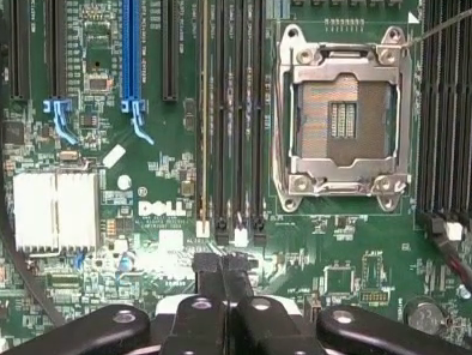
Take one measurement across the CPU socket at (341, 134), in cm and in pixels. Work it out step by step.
Actual size ≈ 8.3 cm
Opposite edges: (341, 194), (342, 43)
Apparent size = sqrt((342 - 341)^2 + (194 - 43)^2) = 151 px
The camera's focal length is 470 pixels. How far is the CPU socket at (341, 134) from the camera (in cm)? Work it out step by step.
Depth = focal length * actual size / apparent size = 470 * 8.3 / 151 = 25.8 cm
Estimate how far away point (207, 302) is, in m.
0.112
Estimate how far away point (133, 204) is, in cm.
26.7
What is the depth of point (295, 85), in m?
0.258
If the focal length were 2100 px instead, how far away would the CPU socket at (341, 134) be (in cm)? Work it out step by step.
Depth = focal length * actual size / apparent size = 2100 * 8.3 / 151 = 115.4 cm
